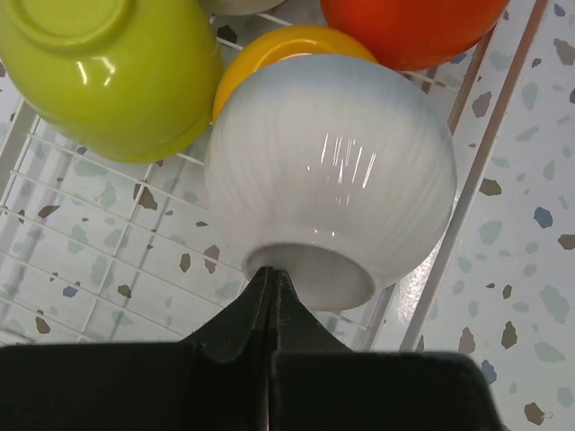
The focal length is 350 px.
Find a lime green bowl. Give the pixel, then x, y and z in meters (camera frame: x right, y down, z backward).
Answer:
[117, 72], at (-0.080, -0.067, -0.159)

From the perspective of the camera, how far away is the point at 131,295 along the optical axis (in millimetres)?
267

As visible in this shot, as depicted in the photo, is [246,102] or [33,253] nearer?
[246,102]

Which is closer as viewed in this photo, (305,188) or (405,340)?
(305,188)

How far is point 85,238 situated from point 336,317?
0.202 meters

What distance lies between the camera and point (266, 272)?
0.136 metres

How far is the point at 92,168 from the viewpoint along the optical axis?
10.75 inches

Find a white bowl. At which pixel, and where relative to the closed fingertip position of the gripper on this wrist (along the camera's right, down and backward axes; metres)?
(331,171), offset (0.020, -0.039, 0.038)

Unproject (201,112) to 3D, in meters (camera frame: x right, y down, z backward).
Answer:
(-0.055, -0.063, -0.208)

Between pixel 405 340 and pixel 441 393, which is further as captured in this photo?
pixel 405 340

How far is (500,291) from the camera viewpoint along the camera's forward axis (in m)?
0.253

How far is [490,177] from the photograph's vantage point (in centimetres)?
25.7

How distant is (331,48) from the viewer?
0.173 m

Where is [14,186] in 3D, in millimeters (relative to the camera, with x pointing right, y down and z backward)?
(-222, -26, -276)

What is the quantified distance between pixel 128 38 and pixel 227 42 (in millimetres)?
127

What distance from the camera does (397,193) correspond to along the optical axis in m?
0.113

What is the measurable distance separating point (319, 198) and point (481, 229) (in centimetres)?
19.4

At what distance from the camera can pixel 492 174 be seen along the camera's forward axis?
0.844 feet

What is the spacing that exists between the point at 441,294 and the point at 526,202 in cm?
9.3
